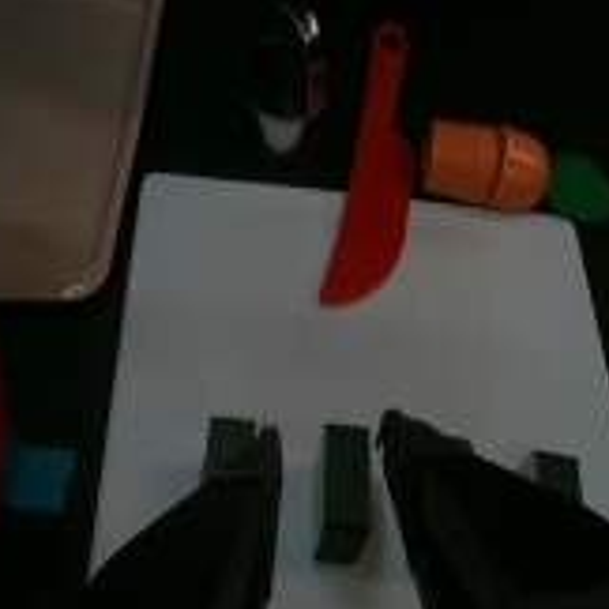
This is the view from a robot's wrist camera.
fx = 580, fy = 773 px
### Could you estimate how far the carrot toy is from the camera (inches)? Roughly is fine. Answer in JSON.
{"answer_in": 13}

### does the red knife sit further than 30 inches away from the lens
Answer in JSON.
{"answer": false}

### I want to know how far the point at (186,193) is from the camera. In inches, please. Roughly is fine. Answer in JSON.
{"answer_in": 13}

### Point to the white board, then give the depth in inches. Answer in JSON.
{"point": [479, 340], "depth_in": 12}

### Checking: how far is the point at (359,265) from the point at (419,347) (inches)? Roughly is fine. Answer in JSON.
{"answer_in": 2}

